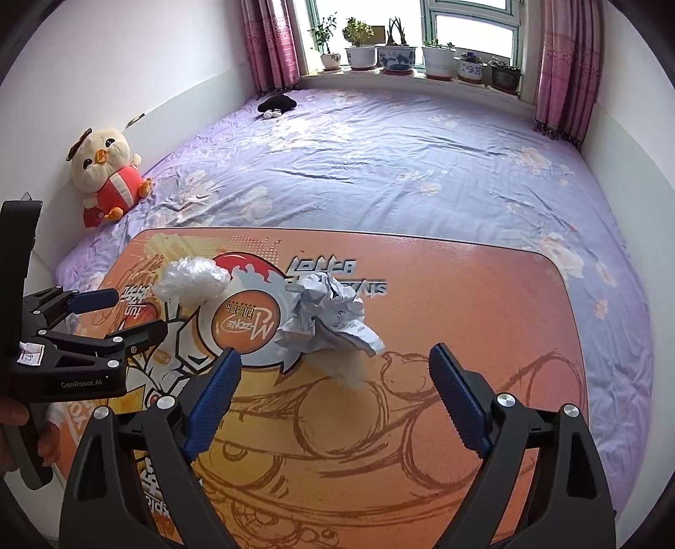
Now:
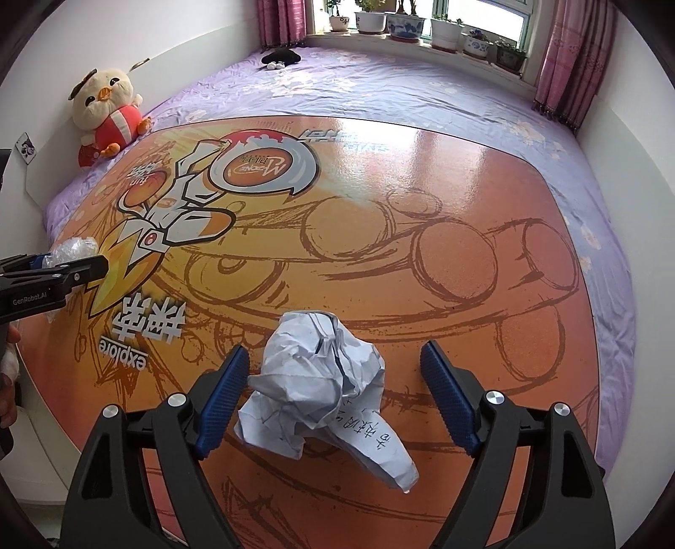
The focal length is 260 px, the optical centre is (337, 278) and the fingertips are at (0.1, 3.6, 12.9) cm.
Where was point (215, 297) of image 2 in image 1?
[226, 480]
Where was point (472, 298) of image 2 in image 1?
[457, 482]
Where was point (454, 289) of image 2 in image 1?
[440, 477]
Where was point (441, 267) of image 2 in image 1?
[431, 456]
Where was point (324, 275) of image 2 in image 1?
[318, 472]
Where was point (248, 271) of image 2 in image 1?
[251, 462]
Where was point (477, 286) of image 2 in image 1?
[464, 469]
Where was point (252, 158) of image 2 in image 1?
[239, 307]
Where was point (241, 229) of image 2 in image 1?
[237, 414]
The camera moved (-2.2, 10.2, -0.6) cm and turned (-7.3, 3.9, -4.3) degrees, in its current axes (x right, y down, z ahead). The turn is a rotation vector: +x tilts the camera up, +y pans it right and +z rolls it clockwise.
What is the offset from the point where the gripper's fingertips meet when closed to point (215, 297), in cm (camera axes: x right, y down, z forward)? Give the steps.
Same point in image 1: (226, 480)
Lens distortion: too large to triangulate
Estimated depth: about 14.0 cm
Right of the camera: about -7.1 cm
Down from the camera: about 1.1 cm
Offset = (right, down, depth) - fingertips = (-7.1, 1.1, 14.0) - (0.1, 3.6, 12.9) = (-7.2, -2.5, 1.1) cm
Between the fingers? no
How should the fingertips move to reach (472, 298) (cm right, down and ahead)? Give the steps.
Same point in image 1: (457, 482)
Lens distortion: too large to triangulate
Estimated depth: about 13.5 cm
Right of the camera: about 7.8 cm
Down from the camera: about 1.2 cm
Offset = (right, down, depth) - fingertips = (7.8, 1.2, 13.5) - (0.1, 3.6, 12.9) = (7.7, -2.4, 0.6) cm
Between the fingers? no
